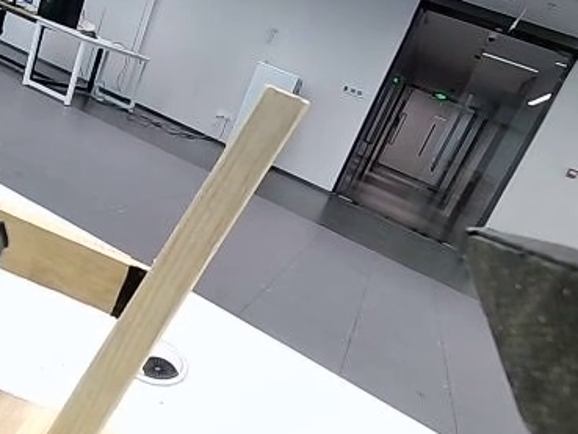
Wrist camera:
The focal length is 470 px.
- Compute the depth of the point at (171, 368) in camera coordinates. In metres, please.
- ~0.367 m.
- how far is it the point at (171, 368) to the point at (116, 334)
In metres, please.
- ~0.194 m.
- Let me know the depth of the point at (534, 381). In metres, please.
- ~0.077 m.
